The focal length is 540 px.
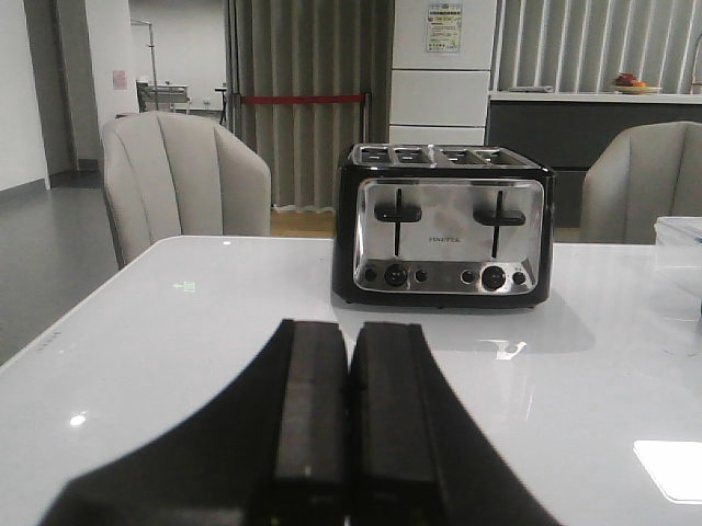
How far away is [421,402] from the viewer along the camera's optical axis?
0.09 meters

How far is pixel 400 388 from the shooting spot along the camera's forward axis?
0.296ft

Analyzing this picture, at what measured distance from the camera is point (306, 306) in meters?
0.66

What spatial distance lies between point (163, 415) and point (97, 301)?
0.28 meters

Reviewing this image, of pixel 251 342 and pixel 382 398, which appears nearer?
pixel 382 398

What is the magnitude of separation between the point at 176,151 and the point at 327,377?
1.58 metres

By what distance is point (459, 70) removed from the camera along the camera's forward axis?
3.27 meters

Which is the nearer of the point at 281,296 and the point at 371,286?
the point at 371,286

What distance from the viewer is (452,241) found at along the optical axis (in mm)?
620

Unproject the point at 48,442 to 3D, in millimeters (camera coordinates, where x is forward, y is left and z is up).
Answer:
(409, 229, -154)

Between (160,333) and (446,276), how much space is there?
1.068 ft

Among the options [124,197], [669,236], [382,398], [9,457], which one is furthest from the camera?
[124,197]

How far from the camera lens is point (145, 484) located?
0.06 metres

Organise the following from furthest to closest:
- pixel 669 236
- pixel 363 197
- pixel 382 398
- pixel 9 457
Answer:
pixel 669 236 > pixel 363 197 > pixel 9 457 > pixel 382 398

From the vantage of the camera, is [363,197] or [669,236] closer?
[363,197]

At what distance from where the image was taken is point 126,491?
5.9 centimetres

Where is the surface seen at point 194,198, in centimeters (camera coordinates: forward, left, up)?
(160.0, 46.7, 11.8)

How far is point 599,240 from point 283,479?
1758 mm

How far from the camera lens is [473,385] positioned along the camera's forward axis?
1.618ft

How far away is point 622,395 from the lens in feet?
1.58

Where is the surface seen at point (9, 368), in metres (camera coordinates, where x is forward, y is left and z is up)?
(0.511, 0.323, -0.123)

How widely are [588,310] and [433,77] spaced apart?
9.387 feet

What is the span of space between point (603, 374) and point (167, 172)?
1.33 meters
